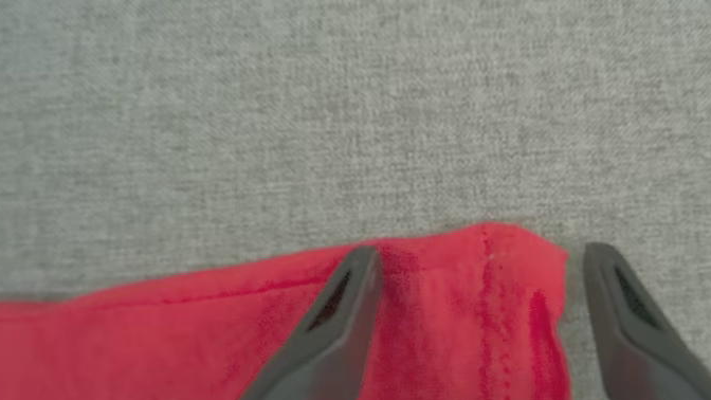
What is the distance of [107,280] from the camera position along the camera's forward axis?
11.0 centimetres

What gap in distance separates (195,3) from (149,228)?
48 millimetres

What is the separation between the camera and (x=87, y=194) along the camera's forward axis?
0.374 ft

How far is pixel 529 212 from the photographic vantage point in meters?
0.102

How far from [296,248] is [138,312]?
3.2 cm

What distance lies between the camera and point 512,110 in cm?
10.6

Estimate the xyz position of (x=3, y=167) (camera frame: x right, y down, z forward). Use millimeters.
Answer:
(-69, -6, 117)

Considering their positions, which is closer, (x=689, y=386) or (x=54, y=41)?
(x=689, y=386)

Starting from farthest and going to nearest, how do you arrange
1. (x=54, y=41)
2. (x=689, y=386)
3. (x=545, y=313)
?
1. (x=54, y=41)
2. (x=545, y=313)
3. (x=689, y=386)

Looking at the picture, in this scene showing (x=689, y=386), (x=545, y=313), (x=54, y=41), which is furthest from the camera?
(x=54, y=41)

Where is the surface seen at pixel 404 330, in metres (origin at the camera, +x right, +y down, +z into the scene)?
(0.010, 0.026, 0.101)

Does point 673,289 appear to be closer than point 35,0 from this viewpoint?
Yes

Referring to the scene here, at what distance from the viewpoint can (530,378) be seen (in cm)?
9.4

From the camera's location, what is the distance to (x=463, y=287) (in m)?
0.099

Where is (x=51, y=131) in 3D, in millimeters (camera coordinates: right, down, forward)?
(-60, -13, 118)

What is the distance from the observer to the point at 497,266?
98 mm

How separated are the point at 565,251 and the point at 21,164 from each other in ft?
0.361

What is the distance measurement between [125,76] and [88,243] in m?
0.035

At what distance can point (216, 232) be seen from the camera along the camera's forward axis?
0.109 metres

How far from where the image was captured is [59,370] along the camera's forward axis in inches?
4.30

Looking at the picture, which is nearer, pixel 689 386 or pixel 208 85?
pixel 689 386

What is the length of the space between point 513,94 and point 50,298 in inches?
3.94
